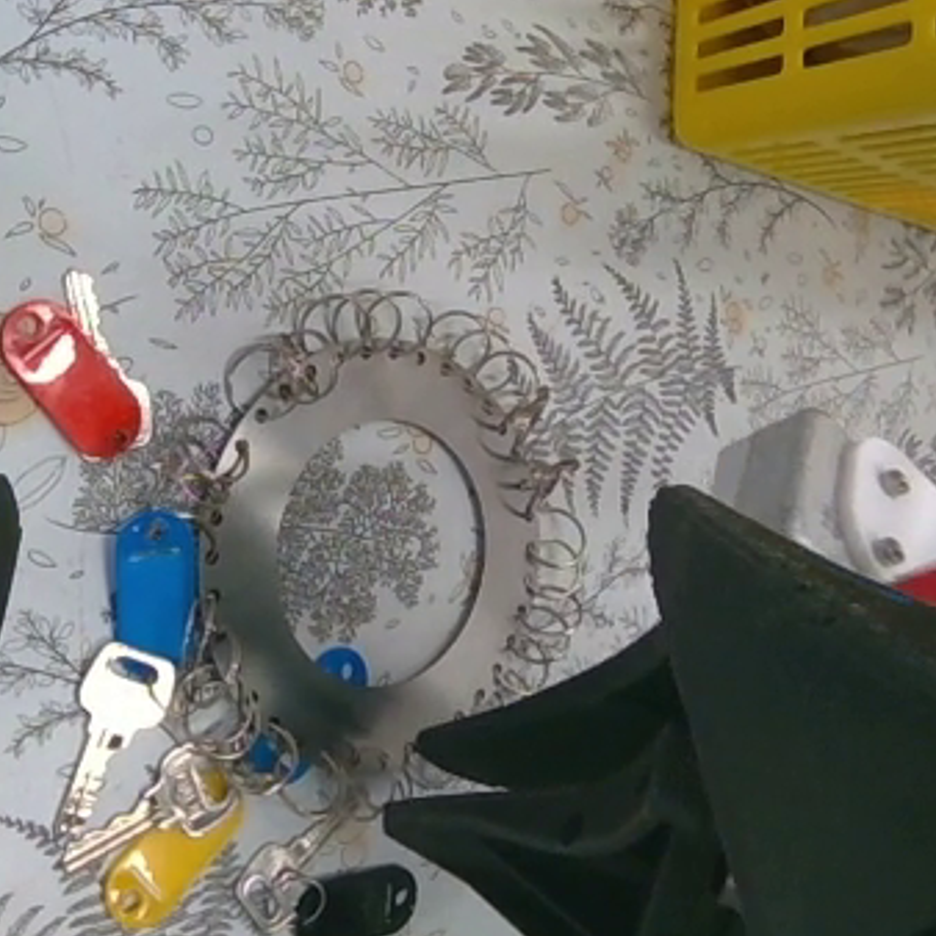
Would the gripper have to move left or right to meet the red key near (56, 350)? left
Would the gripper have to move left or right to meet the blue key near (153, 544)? left
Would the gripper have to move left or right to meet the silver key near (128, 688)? left
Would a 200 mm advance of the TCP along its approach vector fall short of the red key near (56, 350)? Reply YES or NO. NO
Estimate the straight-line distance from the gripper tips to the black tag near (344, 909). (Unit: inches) ~10 in
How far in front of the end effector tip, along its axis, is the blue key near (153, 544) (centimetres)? ~7 cm
